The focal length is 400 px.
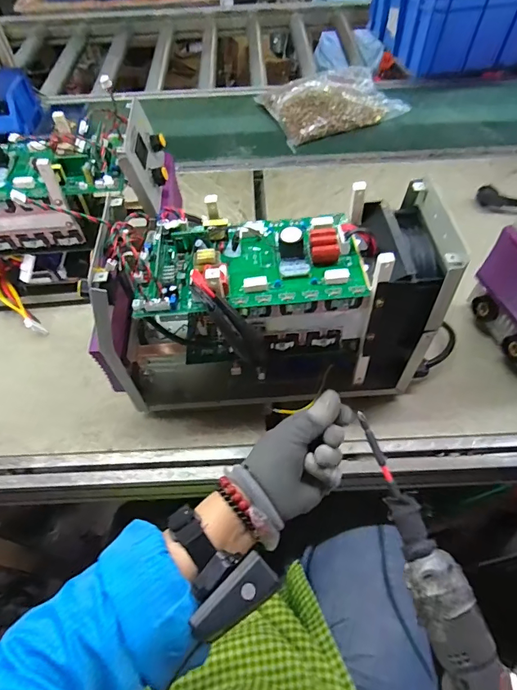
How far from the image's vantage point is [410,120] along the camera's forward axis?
3.045 ft

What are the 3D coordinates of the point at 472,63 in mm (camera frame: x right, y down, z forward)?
(551, -723, 1038)

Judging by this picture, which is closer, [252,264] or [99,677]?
[99,677]

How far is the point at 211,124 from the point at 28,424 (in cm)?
77.5

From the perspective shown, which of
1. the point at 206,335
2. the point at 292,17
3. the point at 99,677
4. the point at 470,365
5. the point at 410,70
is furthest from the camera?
the point at 292,17

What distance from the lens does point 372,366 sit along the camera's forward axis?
1.652ft

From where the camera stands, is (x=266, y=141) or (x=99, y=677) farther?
(x=266, y=141)

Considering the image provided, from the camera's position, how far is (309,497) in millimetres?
378

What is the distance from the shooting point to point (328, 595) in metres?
0.535

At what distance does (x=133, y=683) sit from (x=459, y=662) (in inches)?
9.15

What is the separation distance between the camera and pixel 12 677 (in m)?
0.254

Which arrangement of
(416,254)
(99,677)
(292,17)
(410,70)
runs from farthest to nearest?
1. (292,17)
2. (410,70)
3. (416,254)
4. (99,677)

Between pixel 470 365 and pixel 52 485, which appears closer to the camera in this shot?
pixel 52 485

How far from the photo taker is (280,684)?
1.427 ft

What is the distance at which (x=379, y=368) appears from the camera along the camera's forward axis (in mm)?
502

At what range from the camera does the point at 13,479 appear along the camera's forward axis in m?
0.497

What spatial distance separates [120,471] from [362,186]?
433 millimetres

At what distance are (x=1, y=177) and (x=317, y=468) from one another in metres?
0.536

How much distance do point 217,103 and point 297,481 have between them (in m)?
0.978

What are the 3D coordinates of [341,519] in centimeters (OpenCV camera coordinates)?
(14.0, 29.5, 68.1)

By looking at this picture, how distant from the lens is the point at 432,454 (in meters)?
0.507

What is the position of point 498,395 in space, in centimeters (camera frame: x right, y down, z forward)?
(31.6, 6.6, 52.8)

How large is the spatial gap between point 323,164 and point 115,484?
71.7 centimetres
